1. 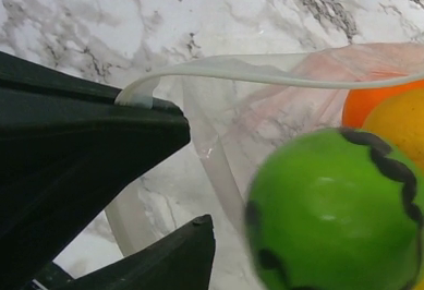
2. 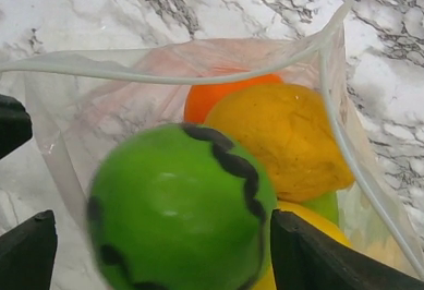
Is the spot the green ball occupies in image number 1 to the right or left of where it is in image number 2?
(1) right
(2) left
1
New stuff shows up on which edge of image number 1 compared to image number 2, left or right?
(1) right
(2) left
2
